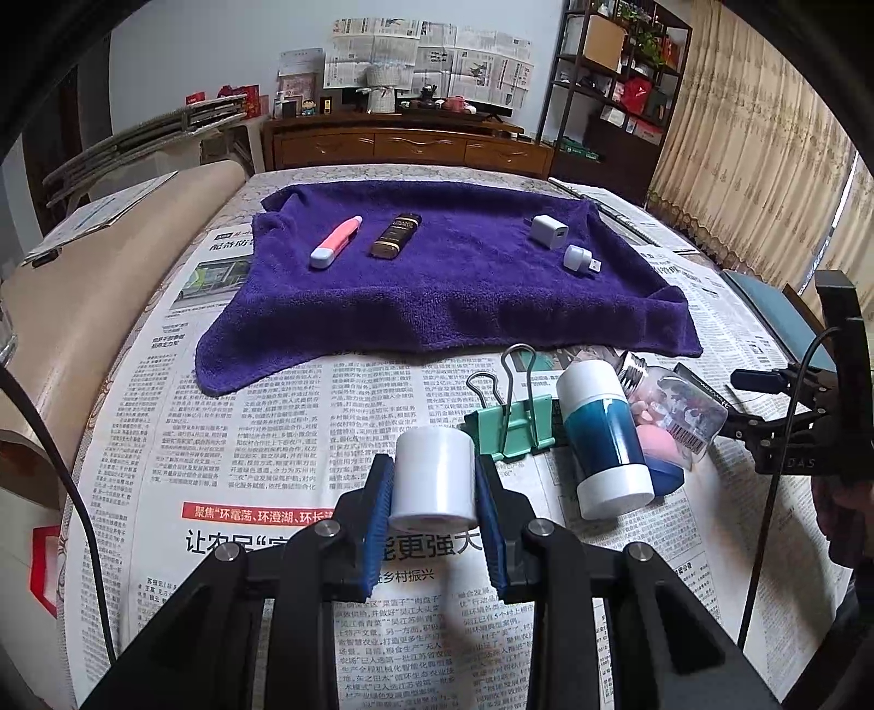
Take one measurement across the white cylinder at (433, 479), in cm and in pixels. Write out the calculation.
True size ~ 2.6 cm
Opposite edges: (394, 479), (474, 479)
Size in the image = 474 - 394 = 80 px
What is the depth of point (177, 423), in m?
0.144
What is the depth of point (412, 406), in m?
0.171
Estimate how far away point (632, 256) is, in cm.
27.1
